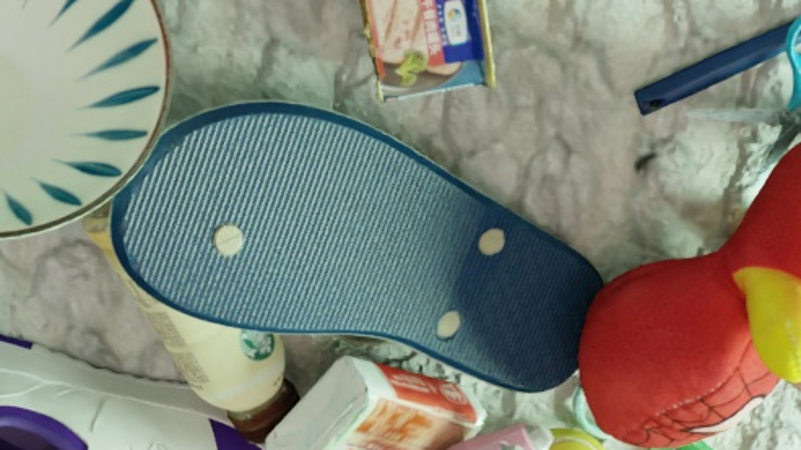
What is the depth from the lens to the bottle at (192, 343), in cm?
79.4
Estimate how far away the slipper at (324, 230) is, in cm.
77.5
